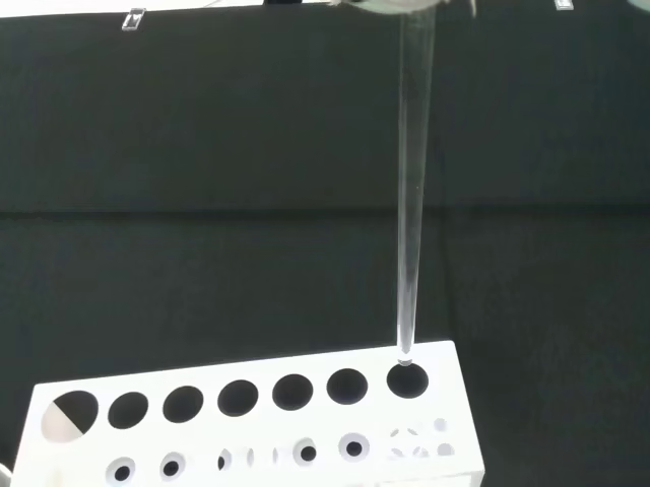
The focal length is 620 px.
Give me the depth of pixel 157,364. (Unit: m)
0.443 m
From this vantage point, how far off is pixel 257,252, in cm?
50.2 cm
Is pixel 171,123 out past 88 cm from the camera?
Nope
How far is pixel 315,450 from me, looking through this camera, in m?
0.333 m
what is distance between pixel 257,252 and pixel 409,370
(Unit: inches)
7.9 in
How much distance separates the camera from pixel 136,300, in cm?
48.0 cm
